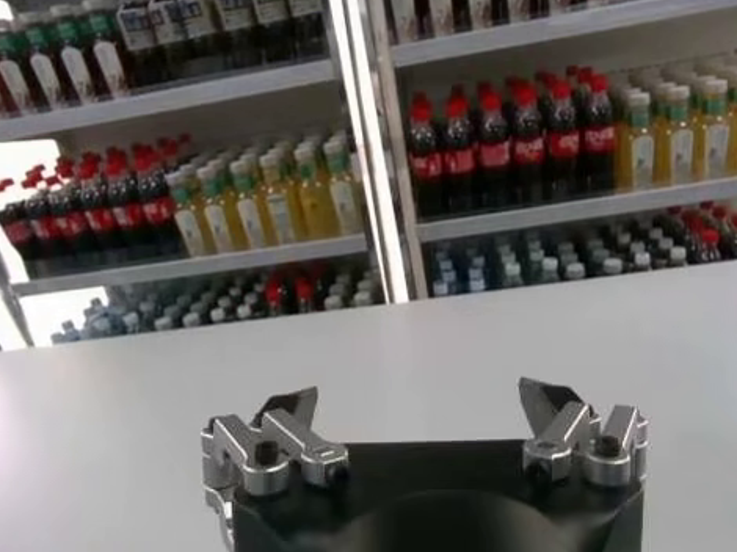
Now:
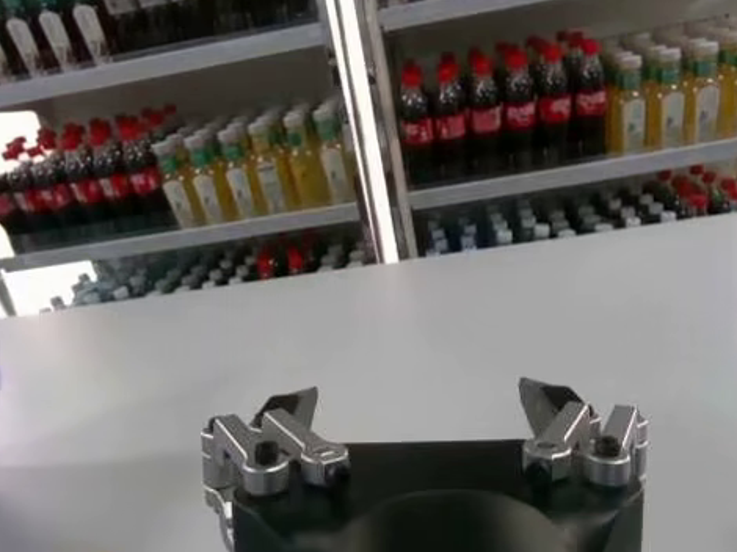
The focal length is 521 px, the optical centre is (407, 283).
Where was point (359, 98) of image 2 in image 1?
[369, 129]
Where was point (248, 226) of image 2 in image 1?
[258, 256]
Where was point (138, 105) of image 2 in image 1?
[154, 135]
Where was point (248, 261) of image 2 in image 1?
[257, 288]
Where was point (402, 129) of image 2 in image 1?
[411, 162]
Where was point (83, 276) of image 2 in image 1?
[95, 301]
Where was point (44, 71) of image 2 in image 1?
[65, 103]
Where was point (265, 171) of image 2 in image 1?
[275, 202]
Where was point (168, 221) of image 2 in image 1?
[179, 250]
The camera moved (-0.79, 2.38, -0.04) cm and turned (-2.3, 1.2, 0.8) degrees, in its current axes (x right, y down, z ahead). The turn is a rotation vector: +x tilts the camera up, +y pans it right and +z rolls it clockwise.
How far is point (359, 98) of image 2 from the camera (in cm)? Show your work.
Same point in image 1: (369, 129)
Lens distortion: small
With the camera's turn undone = (369, 129) rotated by (2.3, -1.2, -0.8) degrees = (355, 106)
Disparity in y = 106 - 98 = 8 px, too small to triangulate
Depth ~ 93.7 cm
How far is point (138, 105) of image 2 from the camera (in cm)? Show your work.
Same point in image 1: (154, 135)
Lens distortion: small
With the camera's turn undone = (154, 135) rotated by (2.3, -1.2, -0.8) degrees = (135, 114)
Disparity in y = 114 - 105 = 9 px, too small to triangulate
Depth ~ 141.0 cm
